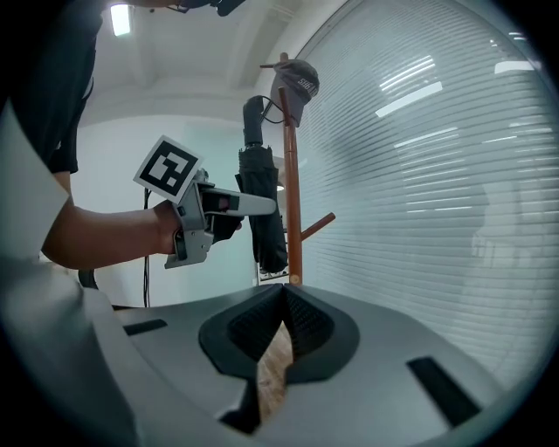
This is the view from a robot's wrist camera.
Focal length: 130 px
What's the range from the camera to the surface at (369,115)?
approximately 318 millimeters
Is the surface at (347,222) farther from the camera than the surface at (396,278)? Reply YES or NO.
YES
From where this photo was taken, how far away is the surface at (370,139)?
approximately 332 millimeters
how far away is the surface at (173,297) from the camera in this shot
approximately 1040 millimeters
